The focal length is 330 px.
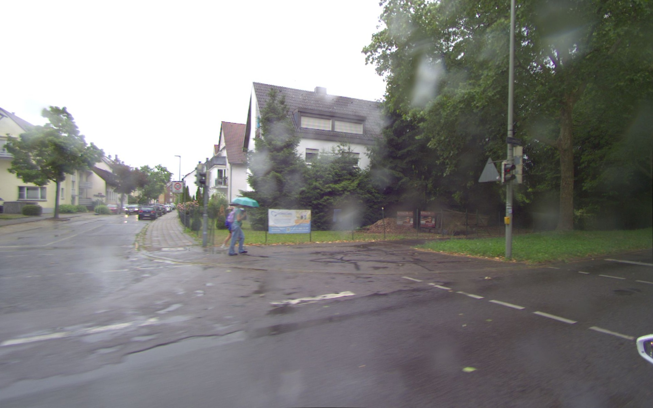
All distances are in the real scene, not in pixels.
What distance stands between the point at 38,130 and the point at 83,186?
33.4 metres

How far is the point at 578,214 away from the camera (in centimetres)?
2971

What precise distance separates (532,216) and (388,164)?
1467 cm

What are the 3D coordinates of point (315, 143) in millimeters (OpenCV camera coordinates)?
(-1112, -4925, 27530)

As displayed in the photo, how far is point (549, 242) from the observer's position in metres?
11.5

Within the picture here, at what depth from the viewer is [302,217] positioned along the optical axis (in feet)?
49.5

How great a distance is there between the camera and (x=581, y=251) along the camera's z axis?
10.6m

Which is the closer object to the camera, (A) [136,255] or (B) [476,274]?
(B) [476,274]

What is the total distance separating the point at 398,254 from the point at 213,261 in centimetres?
557

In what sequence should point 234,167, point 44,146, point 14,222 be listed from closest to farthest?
point 14,222, point 44,146, point 234,167

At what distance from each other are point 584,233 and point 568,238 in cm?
363

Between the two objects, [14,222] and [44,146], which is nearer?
[14,222]

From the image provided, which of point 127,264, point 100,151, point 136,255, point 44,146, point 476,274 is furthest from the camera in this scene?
point 100,151

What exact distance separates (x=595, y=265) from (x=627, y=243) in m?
6.46

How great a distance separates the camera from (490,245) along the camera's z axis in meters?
10.7

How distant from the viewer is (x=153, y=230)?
18.7 metres

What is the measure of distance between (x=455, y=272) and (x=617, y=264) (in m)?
4.80

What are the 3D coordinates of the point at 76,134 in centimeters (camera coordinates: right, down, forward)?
(-2401, -654, 3182)

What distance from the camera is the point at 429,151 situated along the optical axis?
28.0m

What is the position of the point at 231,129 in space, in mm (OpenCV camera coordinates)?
(-13761, -10387, 47032)

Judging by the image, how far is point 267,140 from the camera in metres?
22.5

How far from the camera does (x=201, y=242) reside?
1284 cm

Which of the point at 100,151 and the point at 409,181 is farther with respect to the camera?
the point at 100,151
